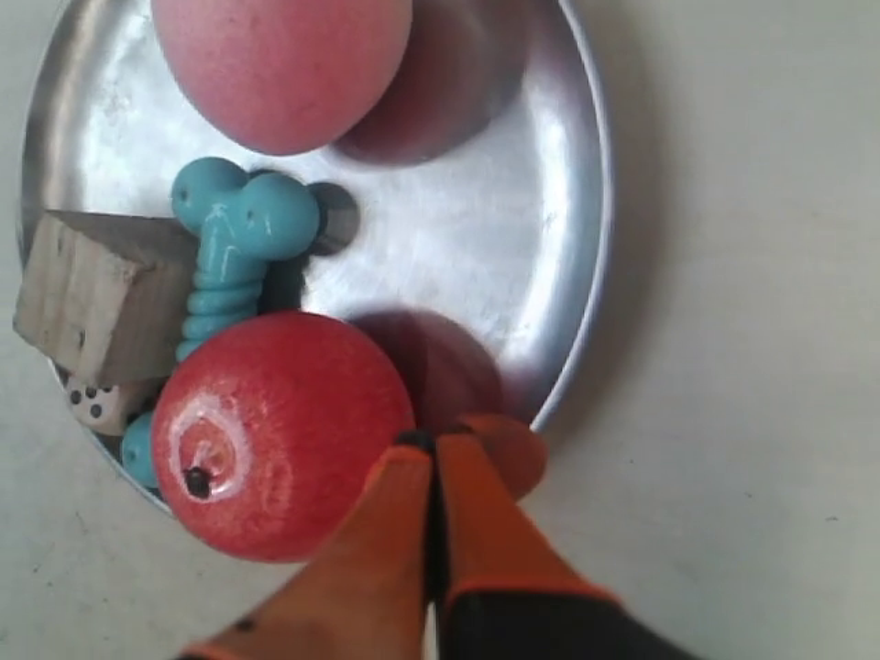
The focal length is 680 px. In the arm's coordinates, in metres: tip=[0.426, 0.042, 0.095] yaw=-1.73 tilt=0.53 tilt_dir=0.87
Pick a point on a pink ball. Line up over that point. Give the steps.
Pink ball: at (282, 74)
Where the gripper would land: (574, 379)
Error right in the picture ≈ -0.077 m
Error up in the picture ≈ 0.087 m
Picture right, in the arm's axes = (cos(yaw), sin(yaw)) = (cos(-1.73), sin(-1.73)) = (-0.159, -0.987)
Picture up, in the arm's axes = (-sin(yaw), cos(yaw)) = (0.987, -0.159)
Move = error right * picture right + error up * picture up = -0.077 * (-0.159, -0.987) + 0.087 * (0.987, -0.159) = (0.098, 0.062) m
Target = tip + move = (0.426, 0.042) + (0.098, 0.062) = (0.524, 0.104) m
Distance to move = sqrt(0.098^2 + 0.062^2) = 0.116 m
Already lined up (within 0.02 m)? 0.116 >= 0.02, so no
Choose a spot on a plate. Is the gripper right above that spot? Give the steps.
Plate: at (462, 250)
Where the gripper would land: (574, 379)
Error right in the picture ≈ -0.044 m
Error up in the picture ≈ 0.039 m
Picture right, in the arm's axes = (cos(yaw), sin(yaw)) = (cos(-1.73), sin(-1.73)) = (-0.159, -0.987)
Picture up, in the arm's axes = (-sin(yaw), cos(yaw)) = (0.987, -0.159)
Move = error right * picture right + error up * picture up = -0.044 * (-0.159, -0.987) + 0.039 * (0.987, -0.159) = (0.045, 0.037) m
Target = tip + move = (0.426, 0.042) + (0.045, 0.037) = (0.471, 0.079) m
Distance to move = sqrt(0.045^2 + 0.037^2) = 0.058 m
Lined up (within 0.02 m)? 0.058 >= 0.02, so no
